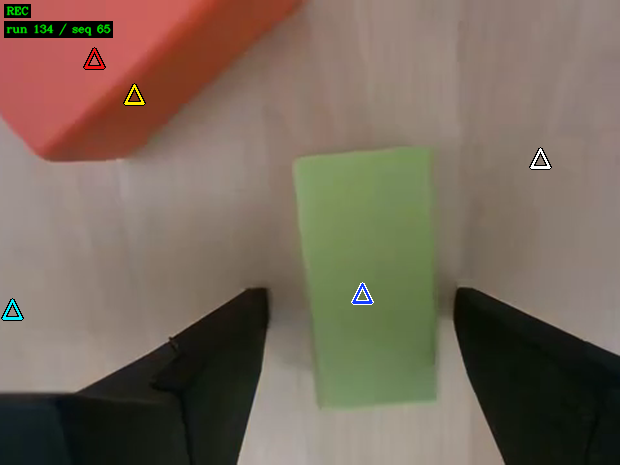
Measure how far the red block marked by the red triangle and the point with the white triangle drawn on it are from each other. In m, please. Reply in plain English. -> The distance is about 0.105 m.
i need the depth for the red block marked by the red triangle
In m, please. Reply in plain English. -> The camera is 0.070 m from the red block marked by the red triangle.
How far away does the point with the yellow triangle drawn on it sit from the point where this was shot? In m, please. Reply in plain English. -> Approximately 0.077 m.
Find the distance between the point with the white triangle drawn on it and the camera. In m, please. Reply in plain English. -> The point with the white triangle drawn on it sits about 0.109 m away.
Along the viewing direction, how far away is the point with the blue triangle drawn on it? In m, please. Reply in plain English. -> Roughly 0.095 m from the viewpoint.
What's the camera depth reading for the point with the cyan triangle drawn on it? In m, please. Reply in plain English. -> Looks like 0.107 m.
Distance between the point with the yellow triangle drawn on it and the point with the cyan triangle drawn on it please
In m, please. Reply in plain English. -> ~0.070 m
